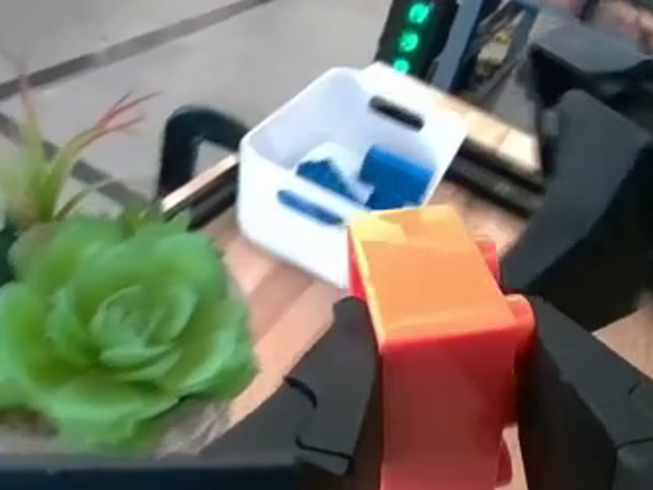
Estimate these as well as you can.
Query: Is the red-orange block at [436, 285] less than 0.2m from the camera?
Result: Yes
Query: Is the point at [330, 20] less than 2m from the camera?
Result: No
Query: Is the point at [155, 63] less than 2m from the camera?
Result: No
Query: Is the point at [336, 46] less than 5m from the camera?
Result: Yes
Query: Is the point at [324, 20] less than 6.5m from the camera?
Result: Yes
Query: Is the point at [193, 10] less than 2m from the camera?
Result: No
